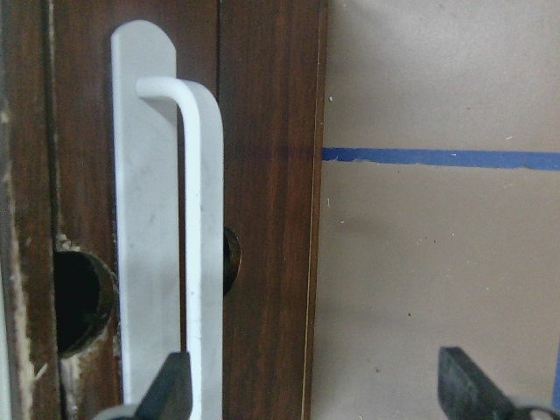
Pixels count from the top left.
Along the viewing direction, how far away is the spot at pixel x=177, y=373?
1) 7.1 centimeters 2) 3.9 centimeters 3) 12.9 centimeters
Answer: 3)
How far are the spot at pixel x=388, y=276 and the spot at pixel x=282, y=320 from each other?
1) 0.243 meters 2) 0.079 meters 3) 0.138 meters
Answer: 2)
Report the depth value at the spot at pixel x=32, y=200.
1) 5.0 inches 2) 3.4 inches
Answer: 1)
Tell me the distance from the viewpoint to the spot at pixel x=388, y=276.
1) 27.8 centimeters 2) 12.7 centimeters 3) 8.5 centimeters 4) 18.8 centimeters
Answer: 1)
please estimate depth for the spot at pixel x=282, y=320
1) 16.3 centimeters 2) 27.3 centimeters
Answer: 2)
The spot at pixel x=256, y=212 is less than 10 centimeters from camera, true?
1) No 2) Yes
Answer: 1)
